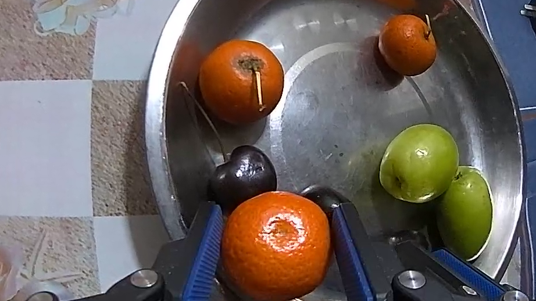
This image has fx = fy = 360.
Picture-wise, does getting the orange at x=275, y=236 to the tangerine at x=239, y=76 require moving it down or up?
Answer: Up
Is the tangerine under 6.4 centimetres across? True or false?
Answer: True
